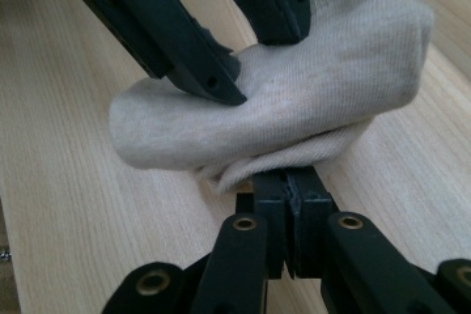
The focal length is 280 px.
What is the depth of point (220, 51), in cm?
7.2
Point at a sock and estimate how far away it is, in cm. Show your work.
Position in the image: (285, 98)
Opposite edges: (135, 167), (432, 27)
Size in the image = sqrt((432 - 135)^2 + (167 - 27)^2) = 328 px
Physical size ≈ 8.3 cm
Distance from the camera = focal length * physical size / size in the image = 280 * 8.3 / 328 = 7.1 cm
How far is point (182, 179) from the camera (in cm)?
11.7
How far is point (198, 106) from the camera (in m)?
0.07
